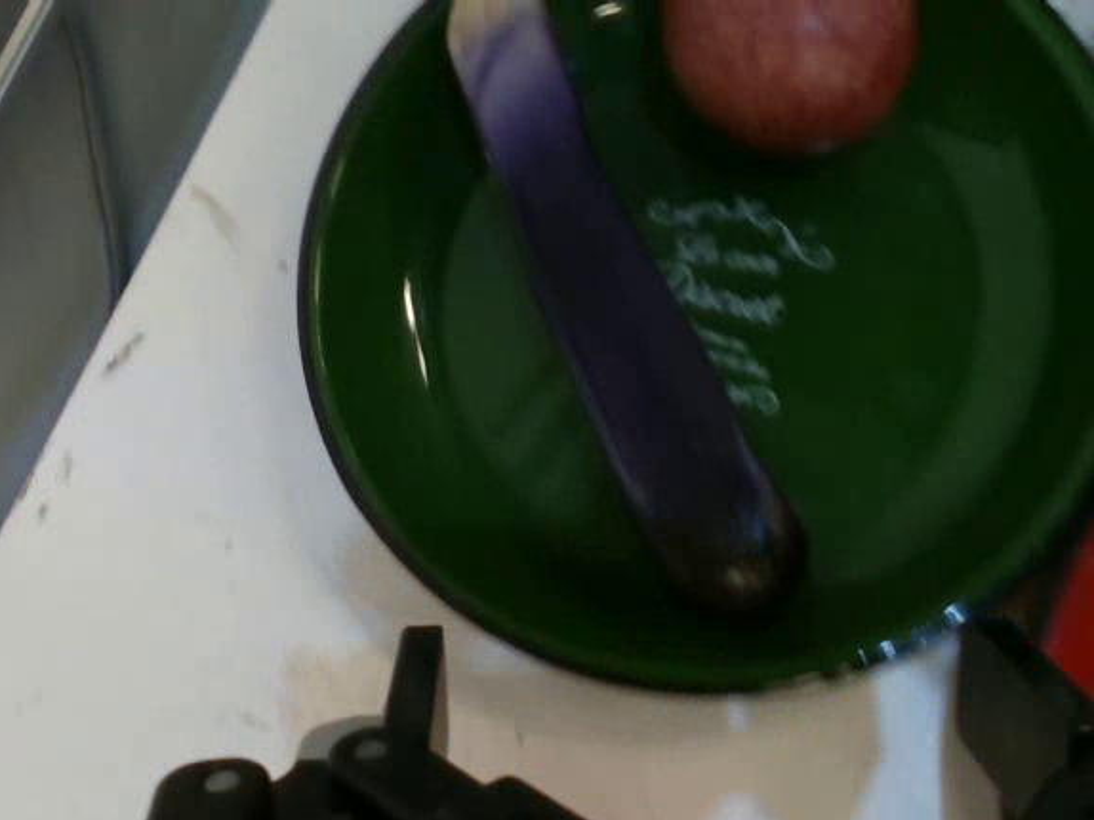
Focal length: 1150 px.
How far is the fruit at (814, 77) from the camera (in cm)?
28.4
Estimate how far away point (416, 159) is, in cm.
34.8
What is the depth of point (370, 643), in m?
0.337
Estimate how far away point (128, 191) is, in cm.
56.0
